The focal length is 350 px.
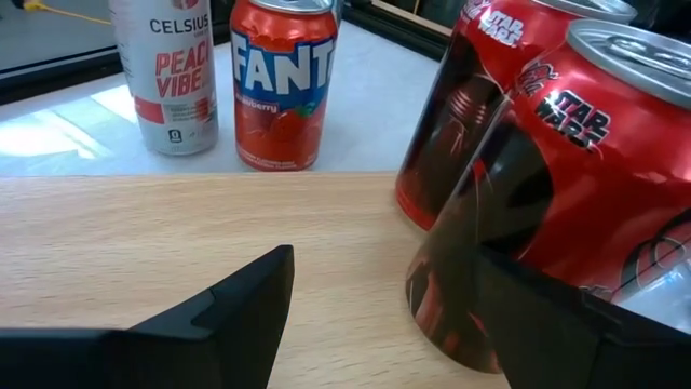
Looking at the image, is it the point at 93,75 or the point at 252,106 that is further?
the point at 93,75

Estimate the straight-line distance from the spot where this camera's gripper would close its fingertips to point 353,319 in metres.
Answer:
0.06

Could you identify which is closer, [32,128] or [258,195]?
[258,195]

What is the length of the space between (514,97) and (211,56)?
208 millimetres

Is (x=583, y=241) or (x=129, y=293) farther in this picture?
(x=129, y=293)

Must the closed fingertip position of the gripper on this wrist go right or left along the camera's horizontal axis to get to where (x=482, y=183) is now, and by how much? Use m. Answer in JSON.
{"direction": "right", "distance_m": 0.031}

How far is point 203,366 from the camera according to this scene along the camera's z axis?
0.180 ft

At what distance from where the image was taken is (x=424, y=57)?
51.5cm

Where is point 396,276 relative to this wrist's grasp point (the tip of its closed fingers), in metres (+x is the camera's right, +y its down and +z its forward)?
(0.014, 0.020, 0.065)

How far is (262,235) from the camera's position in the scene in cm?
17.6

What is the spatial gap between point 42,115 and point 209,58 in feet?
0.50

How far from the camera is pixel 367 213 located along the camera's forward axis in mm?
202

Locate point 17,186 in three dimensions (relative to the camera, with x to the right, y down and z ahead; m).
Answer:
(-0.158, -0.006, 0.165)

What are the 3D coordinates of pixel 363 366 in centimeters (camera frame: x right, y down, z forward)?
(0.6, 6.7, 13.9)

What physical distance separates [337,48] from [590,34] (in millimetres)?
424

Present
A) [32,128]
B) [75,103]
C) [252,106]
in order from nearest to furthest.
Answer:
[252,106]
[32,128]
[75,103]

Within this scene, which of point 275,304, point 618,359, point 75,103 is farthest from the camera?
point 75,103

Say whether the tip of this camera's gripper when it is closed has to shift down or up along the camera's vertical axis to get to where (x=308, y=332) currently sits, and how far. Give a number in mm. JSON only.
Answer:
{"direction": "down", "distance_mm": 36}

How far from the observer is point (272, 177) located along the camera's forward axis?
0.21 metres

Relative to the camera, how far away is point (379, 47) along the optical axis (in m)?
0.51

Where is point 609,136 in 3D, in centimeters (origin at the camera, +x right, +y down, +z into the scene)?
(5.9, -1.4, 7.9)

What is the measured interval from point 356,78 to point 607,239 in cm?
37.6

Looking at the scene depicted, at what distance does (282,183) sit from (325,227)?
4.0cm

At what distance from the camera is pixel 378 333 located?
0.15m

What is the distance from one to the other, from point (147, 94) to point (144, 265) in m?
0.13

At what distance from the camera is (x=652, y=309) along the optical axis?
0.26 metres

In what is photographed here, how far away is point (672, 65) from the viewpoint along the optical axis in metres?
0.09
